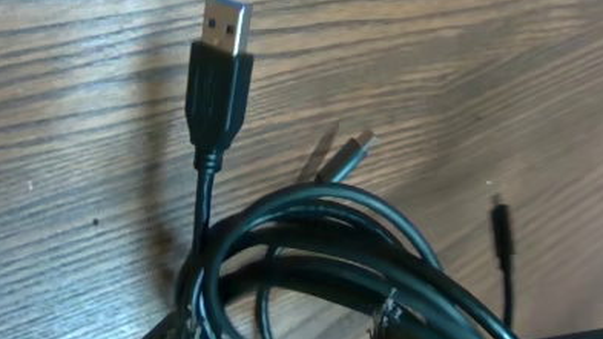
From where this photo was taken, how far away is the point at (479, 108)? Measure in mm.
267
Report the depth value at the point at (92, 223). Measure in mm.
183
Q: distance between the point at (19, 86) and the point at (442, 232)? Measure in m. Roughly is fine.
0.22
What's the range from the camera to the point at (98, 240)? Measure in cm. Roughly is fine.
19
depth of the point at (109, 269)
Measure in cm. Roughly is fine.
19
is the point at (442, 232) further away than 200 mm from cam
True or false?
True.
